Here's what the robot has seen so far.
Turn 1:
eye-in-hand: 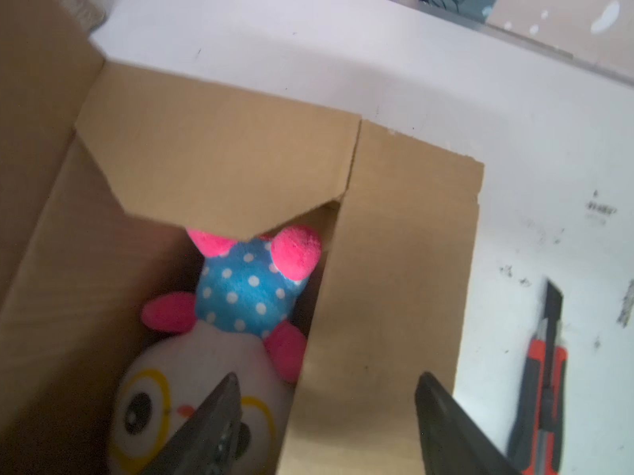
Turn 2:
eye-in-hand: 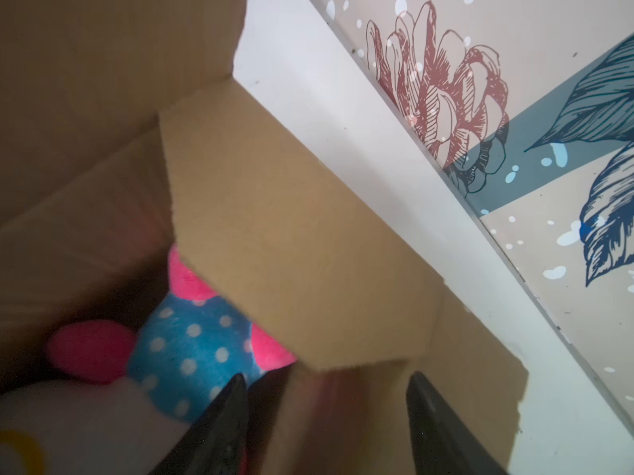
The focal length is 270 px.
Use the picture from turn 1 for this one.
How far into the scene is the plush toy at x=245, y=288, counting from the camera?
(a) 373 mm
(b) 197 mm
b
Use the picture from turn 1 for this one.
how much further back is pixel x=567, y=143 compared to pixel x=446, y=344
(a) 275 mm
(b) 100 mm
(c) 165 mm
c
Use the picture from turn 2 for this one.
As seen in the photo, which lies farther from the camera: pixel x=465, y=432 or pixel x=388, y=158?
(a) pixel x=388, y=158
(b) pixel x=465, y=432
a
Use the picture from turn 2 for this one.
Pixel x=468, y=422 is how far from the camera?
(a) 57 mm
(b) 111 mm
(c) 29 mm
b
